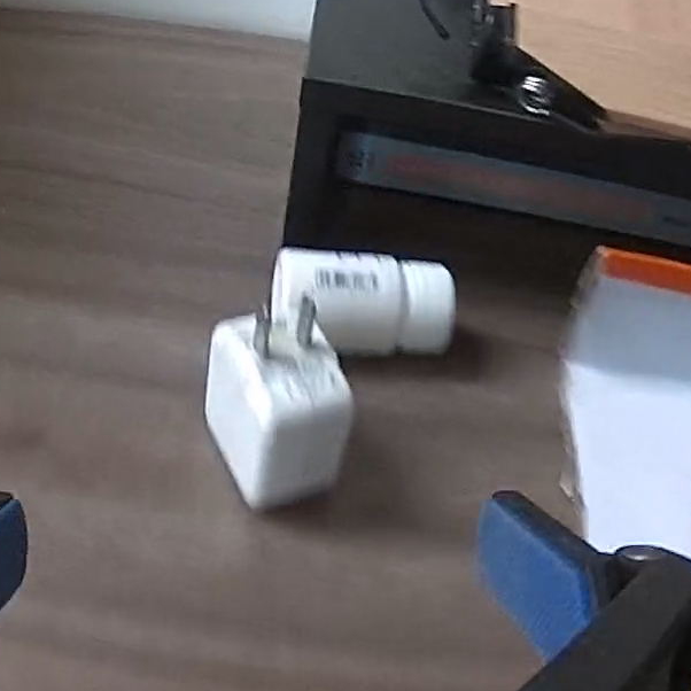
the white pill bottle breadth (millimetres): 32
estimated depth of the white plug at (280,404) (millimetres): 212
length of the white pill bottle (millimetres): 59
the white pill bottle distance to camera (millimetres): 264
